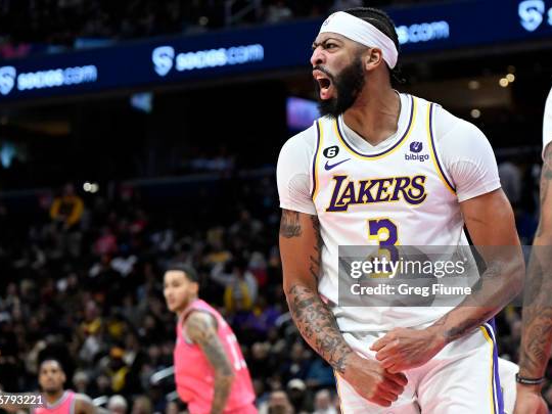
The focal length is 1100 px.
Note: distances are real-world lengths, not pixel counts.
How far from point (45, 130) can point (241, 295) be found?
1263 centimetres

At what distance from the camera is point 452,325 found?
12.7 ft

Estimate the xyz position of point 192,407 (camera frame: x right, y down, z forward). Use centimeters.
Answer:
(-54, 129, 709)

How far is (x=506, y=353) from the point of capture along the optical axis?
11.0m

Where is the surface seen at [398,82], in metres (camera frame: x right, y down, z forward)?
(0.49, -0.50, 4.43)

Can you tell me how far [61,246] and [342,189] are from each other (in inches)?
635

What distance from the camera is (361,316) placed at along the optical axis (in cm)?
405

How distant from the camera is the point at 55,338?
14837 millimetres

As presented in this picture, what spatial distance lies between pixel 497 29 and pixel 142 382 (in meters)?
6.30

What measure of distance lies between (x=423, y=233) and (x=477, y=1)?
10.7 meters

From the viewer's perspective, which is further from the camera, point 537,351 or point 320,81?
point 320,81

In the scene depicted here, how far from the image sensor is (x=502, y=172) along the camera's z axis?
15.8 meters

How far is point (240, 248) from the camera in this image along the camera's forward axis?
16519 millimetres

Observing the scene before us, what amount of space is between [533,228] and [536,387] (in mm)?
11848

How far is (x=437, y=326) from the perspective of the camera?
386 centimetres

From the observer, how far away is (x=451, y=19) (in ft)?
47.5

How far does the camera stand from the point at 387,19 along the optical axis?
4.29 m

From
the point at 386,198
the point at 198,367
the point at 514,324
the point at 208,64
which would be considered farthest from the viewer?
the point at 208,64

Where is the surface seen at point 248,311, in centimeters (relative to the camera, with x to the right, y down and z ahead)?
(-36, 138, 1464)

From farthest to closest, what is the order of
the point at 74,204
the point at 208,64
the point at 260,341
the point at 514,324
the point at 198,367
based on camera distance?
the point at 74,204, the point at 208,64, the point at 260,341, the point at 514,324, the point at 198,367

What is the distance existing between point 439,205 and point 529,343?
117cm

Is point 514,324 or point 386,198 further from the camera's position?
point 514,324

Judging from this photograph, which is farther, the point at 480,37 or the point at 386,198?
the point at 480,37
